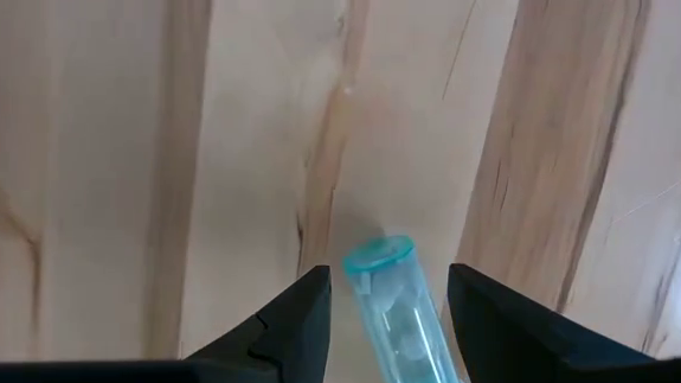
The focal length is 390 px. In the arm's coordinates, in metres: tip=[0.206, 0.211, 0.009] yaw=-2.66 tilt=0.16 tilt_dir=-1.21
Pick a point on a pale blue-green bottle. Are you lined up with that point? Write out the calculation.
Pale blue-green bottle: pixel (403, 332)
Where the gripper would land: (392, 268)
Gap right in the picture ≈ 0.004 m
Gap up in the picture ≈ -0.022 m
Picture right, in the arm's axes = (cos(yaw), sin(yaw)) = (cos(-2.66), sin(-2.66)) = (-0.886, -0.463)
Picture up, in the arm's axes = (-sin(yaw), cos(yaw)) = (0.463, -0.886)
Move = gap right × picture right + gap up × picture up = 0.004 × (-0.886, -0.463) + (-0.022) × (0.463, -0.886) = (-0.014, 0.018) m
New position = tip + move = (0.206, 0.211) + (-0.014, 0.018) = (0.192, 0.229) m
Length of the move = √((-0.014)² + 0.018²) = 0.023 m
Lined up (within 0.02 m)? 0.023 ≥ 0.02, so no
